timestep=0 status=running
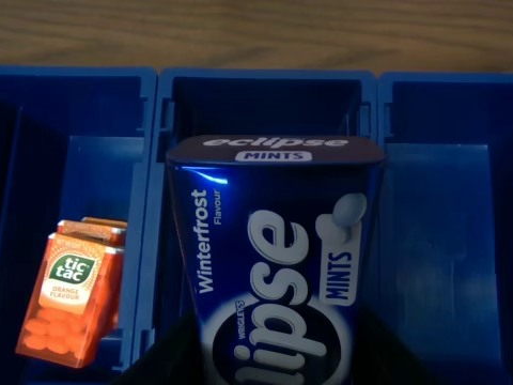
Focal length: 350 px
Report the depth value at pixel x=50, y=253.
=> 7.5 inches
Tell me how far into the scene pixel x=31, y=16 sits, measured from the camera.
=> 10.8 inches
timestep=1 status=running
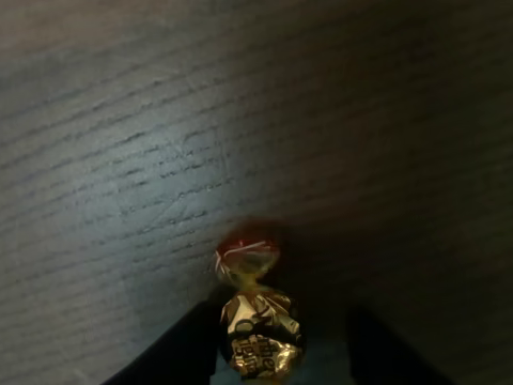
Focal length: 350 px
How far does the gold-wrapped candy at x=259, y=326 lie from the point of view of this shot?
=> 3.2 inches
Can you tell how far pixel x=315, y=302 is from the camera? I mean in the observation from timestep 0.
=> 2.5 inches
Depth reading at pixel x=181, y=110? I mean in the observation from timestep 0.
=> 6.8 inches
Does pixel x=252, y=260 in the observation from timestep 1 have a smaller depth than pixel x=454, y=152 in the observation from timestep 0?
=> yes
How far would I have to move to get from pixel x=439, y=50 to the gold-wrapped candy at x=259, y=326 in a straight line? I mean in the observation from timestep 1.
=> 3.1 inches
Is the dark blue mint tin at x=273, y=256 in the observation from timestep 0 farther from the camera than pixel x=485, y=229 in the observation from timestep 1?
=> no
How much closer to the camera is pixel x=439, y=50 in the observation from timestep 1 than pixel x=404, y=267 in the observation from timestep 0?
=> 5.0 inches
